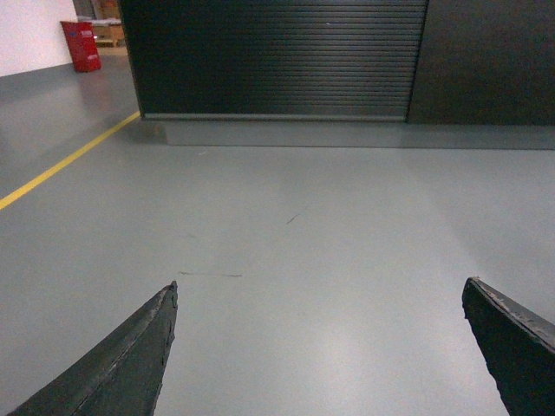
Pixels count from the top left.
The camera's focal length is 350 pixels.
- How far back from the lens is the spot @ (277, 56) (metres)?
- approximately 1.57 meters
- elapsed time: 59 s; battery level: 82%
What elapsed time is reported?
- 59 s
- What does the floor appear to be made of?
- Smooth, coated concrete
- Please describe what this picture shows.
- The picture shows a smooth, mostly empty grey floor with a yellow line on the left, a dark ridged surface at the back, a red object in the far background, and two dark gripper fingers at the lower edges.
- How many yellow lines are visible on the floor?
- One yellow line
